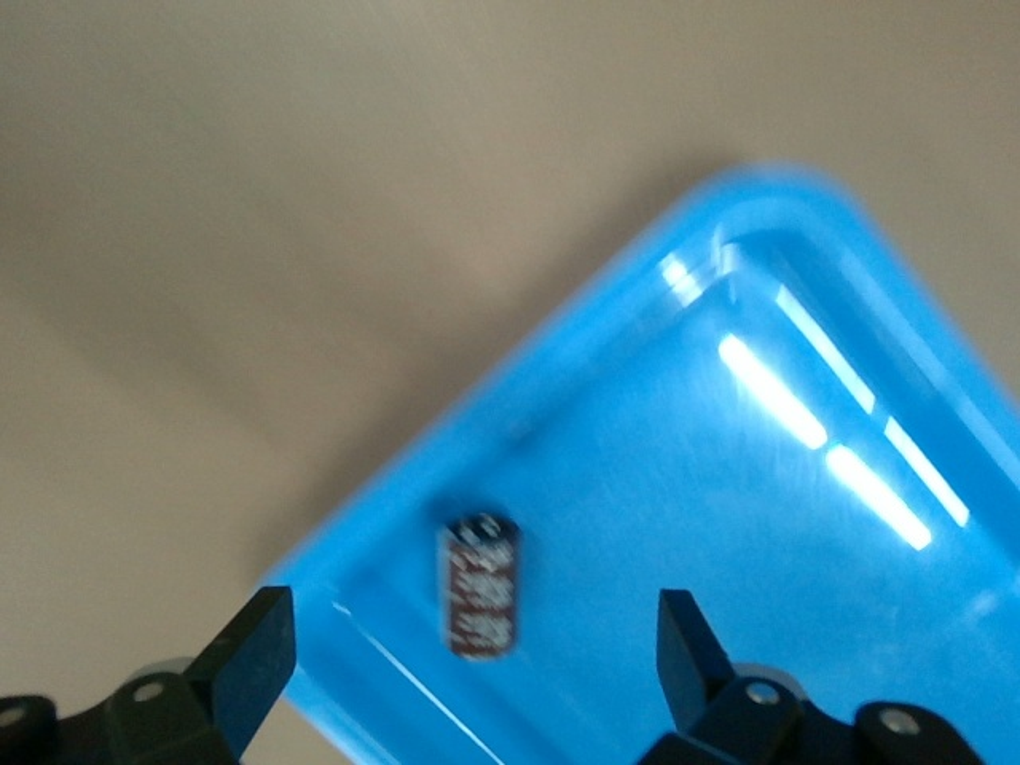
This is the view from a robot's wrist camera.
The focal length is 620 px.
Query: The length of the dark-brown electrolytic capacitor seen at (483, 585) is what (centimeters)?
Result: 5.2 cm
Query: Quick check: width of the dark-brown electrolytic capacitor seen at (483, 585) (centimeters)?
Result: 2.6 cm
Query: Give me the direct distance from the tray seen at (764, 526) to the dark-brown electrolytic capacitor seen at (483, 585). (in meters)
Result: 0.108 m
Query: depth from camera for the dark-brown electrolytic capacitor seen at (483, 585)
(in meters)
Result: 0.210 m
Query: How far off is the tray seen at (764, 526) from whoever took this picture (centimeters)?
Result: 23.3 cm
